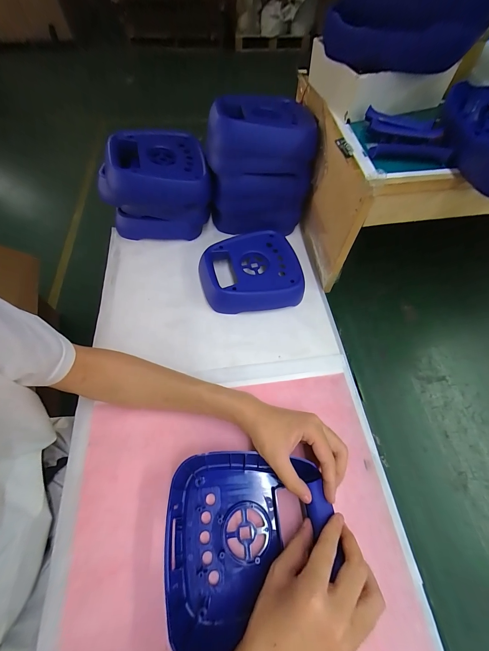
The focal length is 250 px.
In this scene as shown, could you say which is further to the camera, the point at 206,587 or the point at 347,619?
the point at 206,587

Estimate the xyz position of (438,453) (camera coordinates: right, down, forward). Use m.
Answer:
(0.269, 0.177, 0.352)

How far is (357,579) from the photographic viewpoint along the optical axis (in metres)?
0.223

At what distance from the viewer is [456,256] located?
0.500m

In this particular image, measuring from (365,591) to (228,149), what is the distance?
55.5cm

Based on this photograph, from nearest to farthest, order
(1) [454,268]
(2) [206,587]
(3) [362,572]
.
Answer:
(3) [362,572] < (2) [206,587] < (1) [454,268]

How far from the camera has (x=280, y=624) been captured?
0.205 meters

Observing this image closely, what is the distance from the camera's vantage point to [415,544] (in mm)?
303

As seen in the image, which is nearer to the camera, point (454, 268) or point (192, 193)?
point (192, 193)

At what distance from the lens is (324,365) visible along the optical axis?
1.298 feet

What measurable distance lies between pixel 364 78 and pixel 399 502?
52.9 centimetres

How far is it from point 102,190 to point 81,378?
0.342 m

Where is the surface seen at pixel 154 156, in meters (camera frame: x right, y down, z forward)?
(-0.158, -0.297, 0.448)

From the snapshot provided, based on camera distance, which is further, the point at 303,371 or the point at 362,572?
the point at 303,371

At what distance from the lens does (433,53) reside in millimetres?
296

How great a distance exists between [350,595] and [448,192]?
43.4 centimetres

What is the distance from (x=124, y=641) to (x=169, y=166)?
0.621 meters

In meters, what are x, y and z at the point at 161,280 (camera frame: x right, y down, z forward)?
(-0.155, -0.084, 0.473)

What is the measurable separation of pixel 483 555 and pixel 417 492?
0.085m

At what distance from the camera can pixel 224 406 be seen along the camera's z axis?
0.311m

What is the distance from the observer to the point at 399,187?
0.977ft

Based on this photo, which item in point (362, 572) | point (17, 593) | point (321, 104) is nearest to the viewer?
point (362, 572)

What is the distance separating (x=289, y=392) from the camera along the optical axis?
0.375 m
